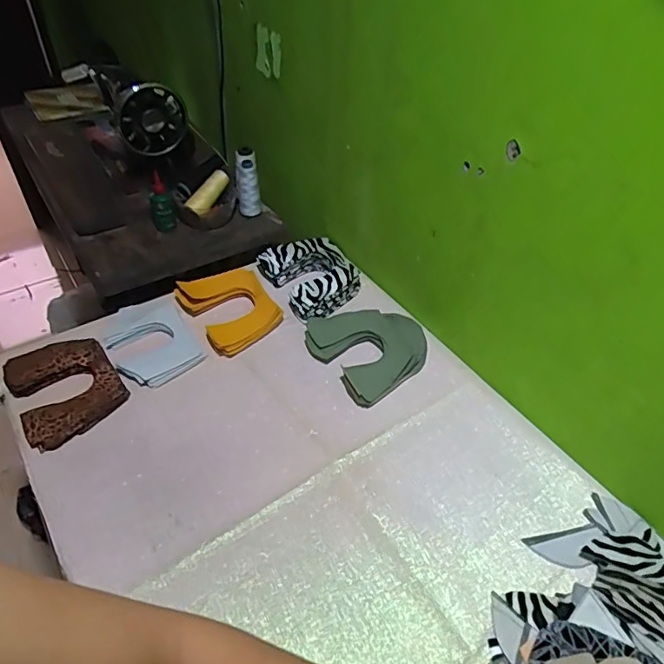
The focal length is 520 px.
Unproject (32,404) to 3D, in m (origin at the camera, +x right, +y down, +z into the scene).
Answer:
(-0.423, 0.102, 0.733)

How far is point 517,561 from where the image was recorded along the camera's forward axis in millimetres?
604

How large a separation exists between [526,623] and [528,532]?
108 mm

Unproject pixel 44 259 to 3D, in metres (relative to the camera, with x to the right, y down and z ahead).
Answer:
(-1.210, -0.306, 2.185)

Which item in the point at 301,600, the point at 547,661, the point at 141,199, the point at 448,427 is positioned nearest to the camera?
the point at 547,661

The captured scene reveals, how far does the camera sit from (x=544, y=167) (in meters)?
0.59

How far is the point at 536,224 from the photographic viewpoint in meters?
0.63

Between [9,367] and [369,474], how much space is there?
0.54m

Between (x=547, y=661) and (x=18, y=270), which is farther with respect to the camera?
(x=18, y=270)

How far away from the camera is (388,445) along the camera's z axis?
2.321ft

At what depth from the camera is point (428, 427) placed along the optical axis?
732mm

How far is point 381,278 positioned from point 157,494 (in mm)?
575

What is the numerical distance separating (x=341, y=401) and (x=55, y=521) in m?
0.39

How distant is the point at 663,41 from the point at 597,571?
0.54m

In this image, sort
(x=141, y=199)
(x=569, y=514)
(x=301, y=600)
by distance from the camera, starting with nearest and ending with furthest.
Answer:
(x=301, y=600) < (x=569, y=514) < (x=141, y=199)

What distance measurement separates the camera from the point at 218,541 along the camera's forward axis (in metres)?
0.60

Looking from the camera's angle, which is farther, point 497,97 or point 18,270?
point 18,270

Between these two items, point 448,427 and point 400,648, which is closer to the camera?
point 400,648

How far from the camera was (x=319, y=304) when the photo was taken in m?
0.86

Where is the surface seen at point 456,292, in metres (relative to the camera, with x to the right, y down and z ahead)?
(0.193, -0.061, 0.803)

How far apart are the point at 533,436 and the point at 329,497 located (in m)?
0.30

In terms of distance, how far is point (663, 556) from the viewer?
596mm

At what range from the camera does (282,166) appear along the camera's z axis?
1094 millimetres
